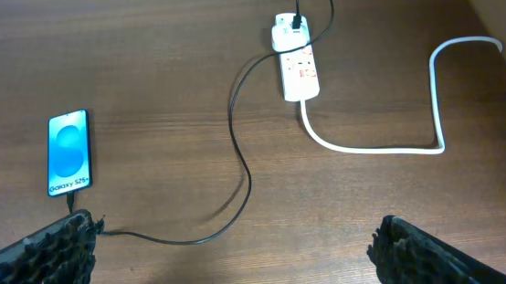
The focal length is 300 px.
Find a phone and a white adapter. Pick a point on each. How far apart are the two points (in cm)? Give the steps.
Phone: at (69, 151), depth ≈ 53.6 cm
White adapter: at (297, 61), depth ≈ 58.1 cm
Gap across the image ≈ 45.5 cm
Depth gap = 58.1 − 53.6 = 4.5 cm
Straight-line distance = √(gap across the image² + depth gap²) = √(45.5² + 4.5²) = 45.7 cm
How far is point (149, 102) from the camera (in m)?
0.584
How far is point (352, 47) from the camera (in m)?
0.625
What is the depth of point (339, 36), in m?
0.640
